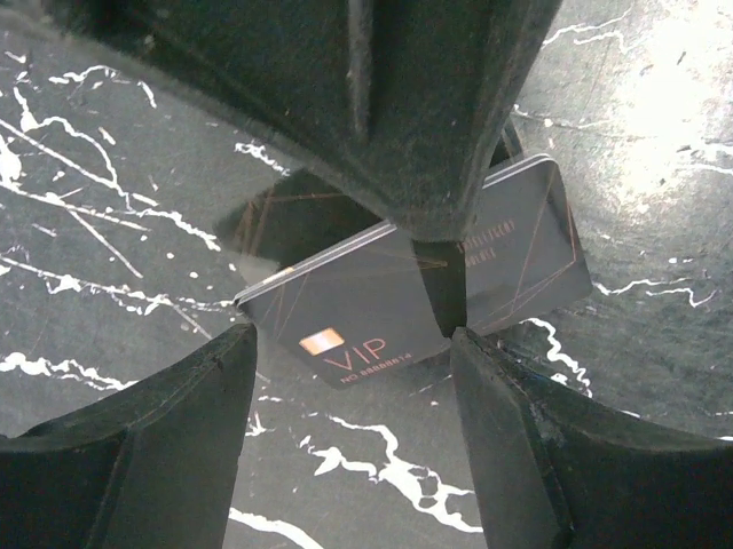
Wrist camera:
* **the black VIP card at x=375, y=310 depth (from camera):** 14.4 cm.
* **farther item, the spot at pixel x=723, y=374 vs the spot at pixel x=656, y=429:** The spot at pixel x=723, y=374.
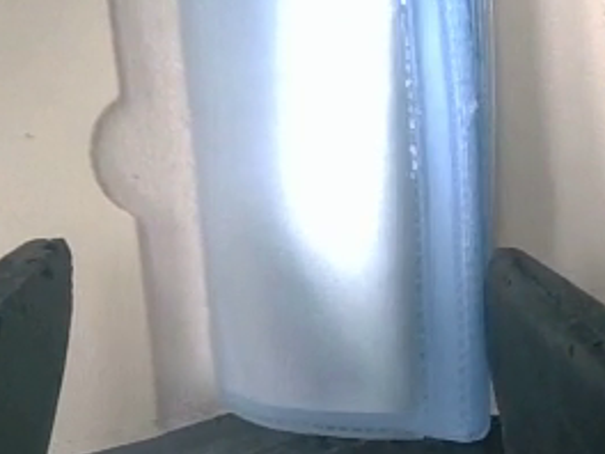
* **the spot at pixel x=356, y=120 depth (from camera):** 16.8 cm.
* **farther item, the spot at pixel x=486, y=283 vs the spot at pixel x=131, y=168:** The spot at pixel x=131, y=168.
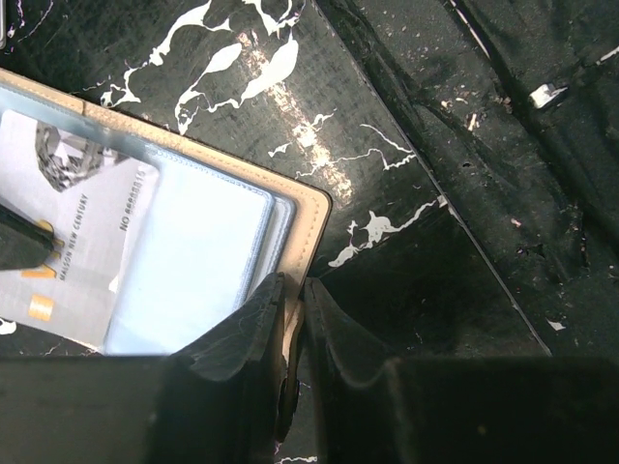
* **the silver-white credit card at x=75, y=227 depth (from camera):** 15.5 cm.
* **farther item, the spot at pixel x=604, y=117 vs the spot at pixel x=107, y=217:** The spot at pixel x=107, y=217.
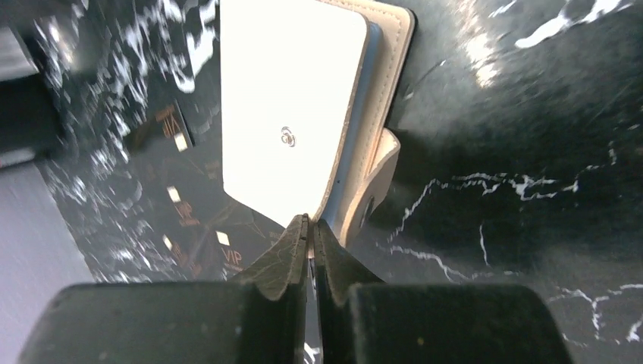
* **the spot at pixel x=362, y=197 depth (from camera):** 11.8 cm.
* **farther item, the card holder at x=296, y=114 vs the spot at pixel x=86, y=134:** The spot at pixel x=86, y=134.
